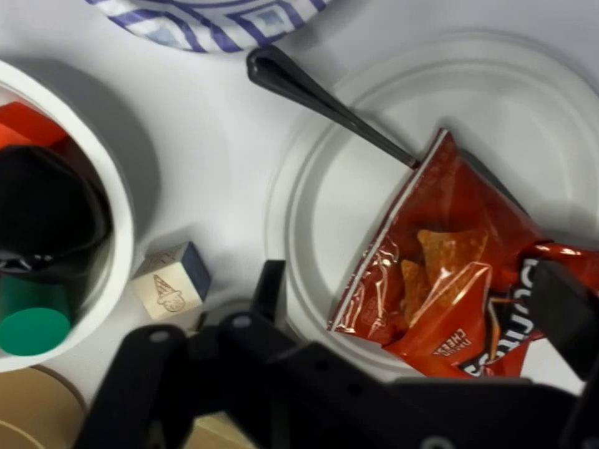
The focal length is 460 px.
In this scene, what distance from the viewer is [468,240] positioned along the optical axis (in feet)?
0.808

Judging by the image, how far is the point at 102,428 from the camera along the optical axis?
83 mm

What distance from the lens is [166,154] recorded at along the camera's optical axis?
0.862 feet

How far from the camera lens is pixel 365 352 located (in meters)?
0.306

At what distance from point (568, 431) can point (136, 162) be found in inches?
9.65

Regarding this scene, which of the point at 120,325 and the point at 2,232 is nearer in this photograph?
the point at 2,232

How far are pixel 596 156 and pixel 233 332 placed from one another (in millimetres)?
257

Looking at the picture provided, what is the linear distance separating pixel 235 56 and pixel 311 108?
49 mm

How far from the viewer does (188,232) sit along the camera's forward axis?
11.03 inches

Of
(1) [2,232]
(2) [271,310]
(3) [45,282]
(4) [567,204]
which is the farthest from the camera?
(4) [567,204]

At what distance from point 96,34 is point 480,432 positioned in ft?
0.815

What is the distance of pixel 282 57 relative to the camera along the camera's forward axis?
230mm

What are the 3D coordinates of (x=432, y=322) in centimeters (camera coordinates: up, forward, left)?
(-5.6, 25.8, -7.6)

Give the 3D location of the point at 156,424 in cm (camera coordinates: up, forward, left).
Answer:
(-3.6, 8.3, 2.5)

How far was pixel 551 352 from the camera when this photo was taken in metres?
0.328

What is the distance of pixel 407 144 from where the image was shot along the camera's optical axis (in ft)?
0.876

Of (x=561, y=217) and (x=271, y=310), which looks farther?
(x=561, y=217)

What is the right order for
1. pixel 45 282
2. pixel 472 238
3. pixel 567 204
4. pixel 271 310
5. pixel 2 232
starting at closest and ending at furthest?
pixel 271 310, pixel 2 232, pixel 45 282, pixel 472 238, pixel 567 204

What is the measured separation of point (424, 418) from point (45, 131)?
219mm

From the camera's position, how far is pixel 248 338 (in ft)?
0.355

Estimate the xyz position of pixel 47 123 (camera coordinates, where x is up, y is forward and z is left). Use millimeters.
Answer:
(49, 226, 121)

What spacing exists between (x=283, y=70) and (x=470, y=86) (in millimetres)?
107
